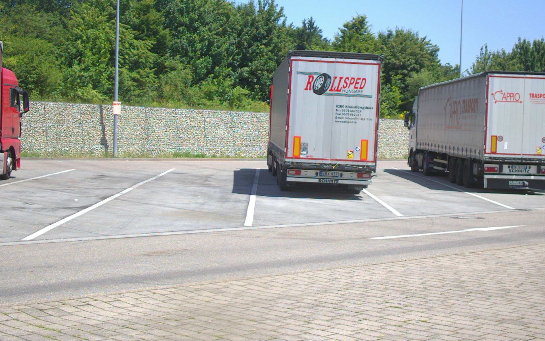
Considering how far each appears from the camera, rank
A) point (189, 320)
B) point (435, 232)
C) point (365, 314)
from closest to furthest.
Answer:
point (189, 320)
point (365, 314)
point (435, 232)

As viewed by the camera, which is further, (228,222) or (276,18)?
(276,18)

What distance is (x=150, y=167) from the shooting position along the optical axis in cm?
3996

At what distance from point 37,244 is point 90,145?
32.8 metres

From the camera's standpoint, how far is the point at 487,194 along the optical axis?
30973mm

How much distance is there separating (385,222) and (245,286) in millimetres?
11253

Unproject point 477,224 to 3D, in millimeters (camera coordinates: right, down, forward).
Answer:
(4290, 1185, 20195)

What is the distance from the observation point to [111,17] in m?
52.3

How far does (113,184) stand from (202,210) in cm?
750

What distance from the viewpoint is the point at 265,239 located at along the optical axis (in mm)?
16313

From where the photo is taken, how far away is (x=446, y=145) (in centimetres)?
4005

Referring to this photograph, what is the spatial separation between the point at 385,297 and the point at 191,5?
162ft

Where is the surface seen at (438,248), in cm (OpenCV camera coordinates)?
(254, 122, 1474)

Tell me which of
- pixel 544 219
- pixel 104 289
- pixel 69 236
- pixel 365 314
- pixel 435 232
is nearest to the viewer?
pixel 365 314

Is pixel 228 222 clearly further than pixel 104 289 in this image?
Yes

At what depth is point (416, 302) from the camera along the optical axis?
8.95 metres

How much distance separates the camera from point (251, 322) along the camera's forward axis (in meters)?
7.77

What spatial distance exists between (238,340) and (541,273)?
528cm

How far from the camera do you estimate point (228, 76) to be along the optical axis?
57214 mm

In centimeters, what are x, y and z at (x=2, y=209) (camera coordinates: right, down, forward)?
(-553, 87, 2008)

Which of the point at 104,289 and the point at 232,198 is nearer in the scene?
the point at 104,289

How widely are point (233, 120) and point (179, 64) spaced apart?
436 centimetres

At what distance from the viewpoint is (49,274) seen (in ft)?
36.8
